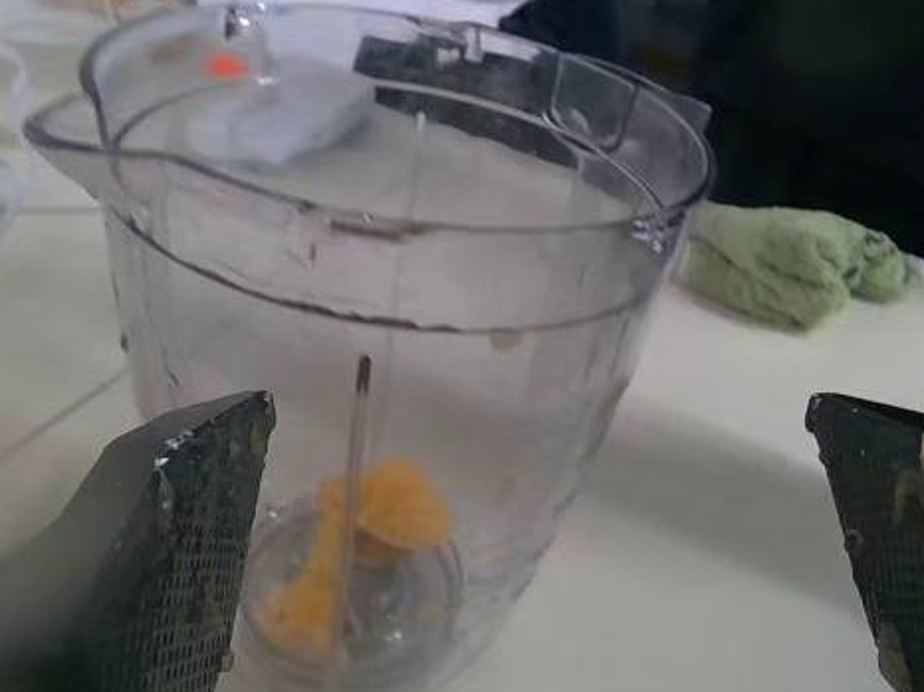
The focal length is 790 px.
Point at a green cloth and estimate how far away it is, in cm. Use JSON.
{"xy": [798, 260], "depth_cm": 46.9}
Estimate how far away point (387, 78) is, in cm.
21.7
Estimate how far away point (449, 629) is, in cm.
23.3
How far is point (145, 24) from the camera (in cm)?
15.7
